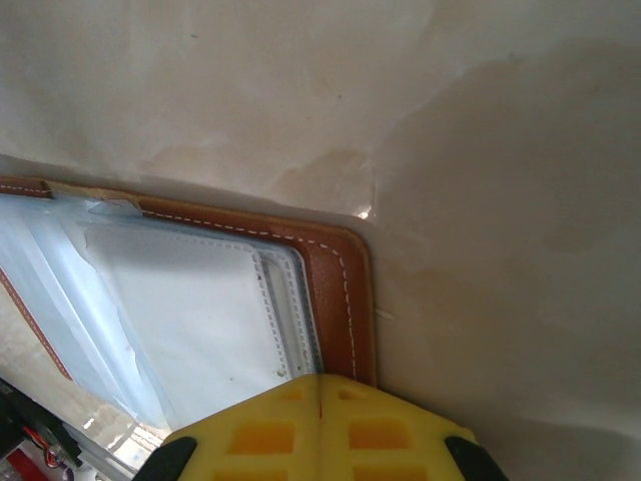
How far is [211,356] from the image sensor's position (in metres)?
0.103

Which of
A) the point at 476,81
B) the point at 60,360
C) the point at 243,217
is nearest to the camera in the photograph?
the point at 476,81

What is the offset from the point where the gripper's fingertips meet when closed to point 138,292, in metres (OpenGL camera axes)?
(-0.049, 0.023, -0.010)

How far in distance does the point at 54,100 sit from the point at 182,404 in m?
0.095

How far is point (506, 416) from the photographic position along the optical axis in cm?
7.5

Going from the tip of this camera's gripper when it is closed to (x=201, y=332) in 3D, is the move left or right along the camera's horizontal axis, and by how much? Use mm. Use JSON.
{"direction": "left", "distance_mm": 30}

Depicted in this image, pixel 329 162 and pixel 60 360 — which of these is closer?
pixel 329 162

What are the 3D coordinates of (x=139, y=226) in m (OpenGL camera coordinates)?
(-0.041, 0.004, -0.090)

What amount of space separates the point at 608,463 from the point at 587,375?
0.067ft

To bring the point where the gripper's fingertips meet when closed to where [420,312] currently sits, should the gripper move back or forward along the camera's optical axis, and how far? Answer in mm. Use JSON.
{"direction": "back", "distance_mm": 21}

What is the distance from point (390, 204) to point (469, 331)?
2.7cm

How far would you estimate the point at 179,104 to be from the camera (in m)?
0.076

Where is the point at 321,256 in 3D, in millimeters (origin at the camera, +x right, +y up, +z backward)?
(0, -2, -73)

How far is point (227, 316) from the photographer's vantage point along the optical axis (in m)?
0.090

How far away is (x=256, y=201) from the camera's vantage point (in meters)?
0.079

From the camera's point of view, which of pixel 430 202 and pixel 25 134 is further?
pixel 25 134

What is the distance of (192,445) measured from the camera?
6.1cm

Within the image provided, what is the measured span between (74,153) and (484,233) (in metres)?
0.104

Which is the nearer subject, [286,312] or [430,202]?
[430,202]

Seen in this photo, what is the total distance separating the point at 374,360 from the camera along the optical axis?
8.3cm

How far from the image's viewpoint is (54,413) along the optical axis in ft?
1.108

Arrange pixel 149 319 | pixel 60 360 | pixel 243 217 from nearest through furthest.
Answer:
pixel 243 217
pixel 149 319
pixel 60 360

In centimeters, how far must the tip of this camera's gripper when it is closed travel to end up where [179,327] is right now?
4.1

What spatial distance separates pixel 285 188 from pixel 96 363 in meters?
0.121

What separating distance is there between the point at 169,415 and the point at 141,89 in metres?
0.111

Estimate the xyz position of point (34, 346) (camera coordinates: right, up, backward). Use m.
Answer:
(-0.181, -0.064, -0.247)

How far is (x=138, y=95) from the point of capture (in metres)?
0.081
